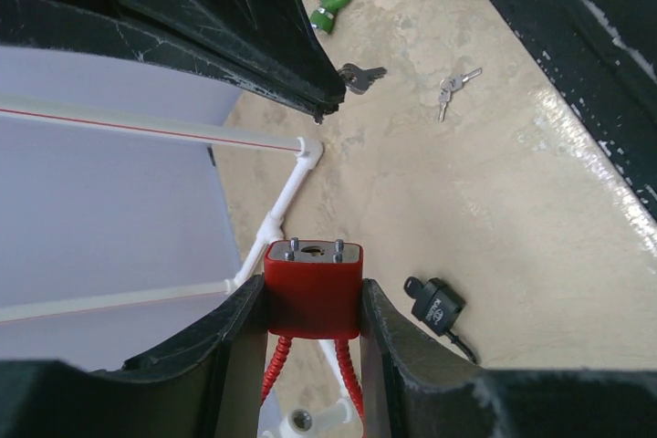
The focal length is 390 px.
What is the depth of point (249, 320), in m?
0.103
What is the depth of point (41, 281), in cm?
67.7
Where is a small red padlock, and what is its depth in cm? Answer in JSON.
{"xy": [312, 268], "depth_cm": 12.6}
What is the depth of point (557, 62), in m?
0.391
